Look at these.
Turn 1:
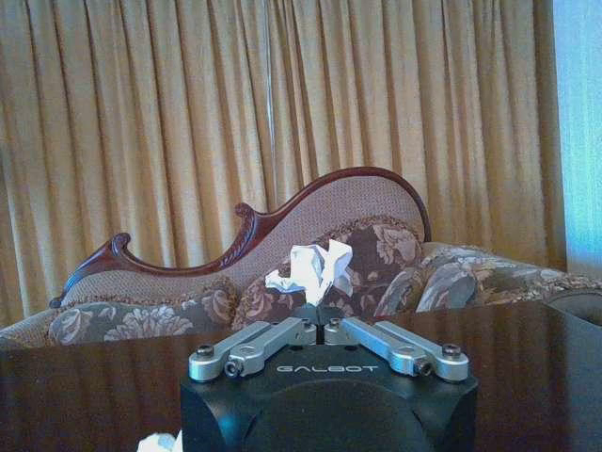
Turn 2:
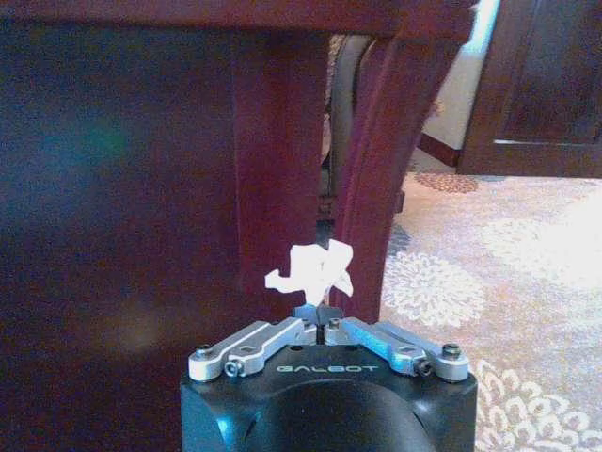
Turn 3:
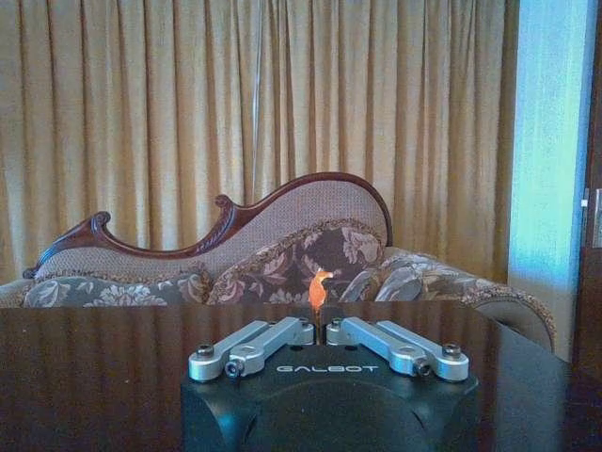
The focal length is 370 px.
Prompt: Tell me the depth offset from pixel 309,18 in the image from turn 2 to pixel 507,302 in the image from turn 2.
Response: about 73 cm

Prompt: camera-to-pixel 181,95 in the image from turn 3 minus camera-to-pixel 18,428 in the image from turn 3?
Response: about 188 cm

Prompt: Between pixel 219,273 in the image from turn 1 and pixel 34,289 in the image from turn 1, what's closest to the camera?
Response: pixel 219,273 in the image from turn 1

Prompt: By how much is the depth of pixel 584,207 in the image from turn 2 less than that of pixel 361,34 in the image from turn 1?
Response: 56 cm

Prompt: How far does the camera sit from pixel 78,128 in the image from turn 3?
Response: about 212 cm

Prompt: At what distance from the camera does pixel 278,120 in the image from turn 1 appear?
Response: about 208 cm

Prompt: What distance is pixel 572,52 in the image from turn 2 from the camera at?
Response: about 158 cm

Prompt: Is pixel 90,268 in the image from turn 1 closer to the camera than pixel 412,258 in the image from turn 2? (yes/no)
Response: no

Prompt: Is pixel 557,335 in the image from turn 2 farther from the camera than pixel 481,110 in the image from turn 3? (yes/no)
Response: no

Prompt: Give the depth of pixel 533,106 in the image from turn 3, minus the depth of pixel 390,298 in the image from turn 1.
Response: 79 cm

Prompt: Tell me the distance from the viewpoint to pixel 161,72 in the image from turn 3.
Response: about 213 cm

